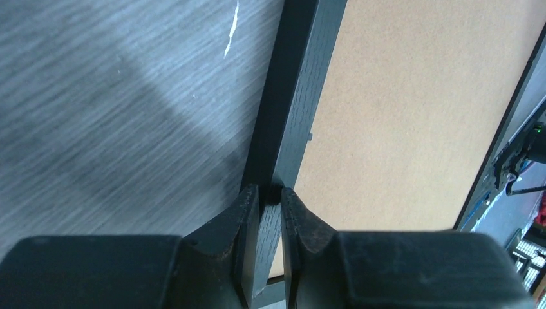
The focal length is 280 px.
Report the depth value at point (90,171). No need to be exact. around 12 cm
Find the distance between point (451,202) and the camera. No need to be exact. around 39 cm
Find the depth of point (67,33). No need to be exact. around 10 cm
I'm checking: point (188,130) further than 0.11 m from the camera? yes
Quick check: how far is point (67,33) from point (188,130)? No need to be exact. around 6 cm
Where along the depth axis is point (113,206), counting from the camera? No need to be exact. around 13 cm
